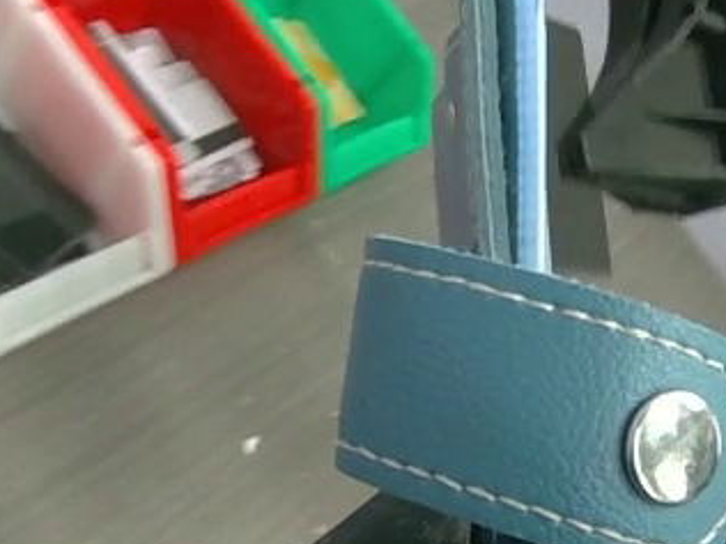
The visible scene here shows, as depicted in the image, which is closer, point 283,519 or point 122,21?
point 283,519

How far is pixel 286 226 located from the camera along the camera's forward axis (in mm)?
670

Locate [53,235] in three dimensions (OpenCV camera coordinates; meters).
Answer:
(-0.159, -0.019, 0.555)

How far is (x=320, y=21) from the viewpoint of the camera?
0.746m

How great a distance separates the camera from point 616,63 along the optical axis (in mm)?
352

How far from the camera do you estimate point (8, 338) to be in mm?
506

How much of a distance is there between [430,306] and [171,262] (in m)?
0.498

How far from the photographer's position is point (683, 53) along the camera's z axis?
0.349 meters

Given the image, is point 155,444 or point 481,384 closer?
point 481,384

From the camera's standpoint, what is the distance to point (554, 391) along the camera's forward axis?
3.29 inches

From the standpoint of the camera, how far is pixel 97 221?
578mm

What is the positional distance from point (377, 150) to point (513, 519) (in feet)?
2.035

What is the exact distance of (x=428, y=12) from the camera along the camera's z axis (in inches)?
33.93

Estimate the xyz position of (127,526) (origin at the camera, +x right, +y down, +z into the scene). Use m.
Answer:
(-0.116, 0.130, 0.523)

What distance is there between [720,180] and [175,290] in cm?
35.7

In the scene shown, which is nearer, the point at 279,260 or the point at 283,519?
the point at 283,519

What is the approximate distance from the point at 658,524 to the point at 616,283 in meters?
0.764

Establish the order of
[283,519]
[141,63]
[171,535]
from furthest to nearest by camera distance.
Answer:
[141,63] > [283,519] > [171,535]

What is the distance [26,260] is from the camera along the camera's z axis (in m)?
0.540

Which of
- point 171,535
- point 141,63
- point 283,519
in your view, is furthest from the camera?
point 141,63

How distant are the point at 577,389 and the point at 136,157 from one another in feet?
1.585

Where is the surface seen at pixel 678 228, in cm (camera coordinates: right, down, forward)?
(29.9, -4.2, 90.8)

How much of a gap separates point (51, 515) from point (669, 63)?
14.24 inches
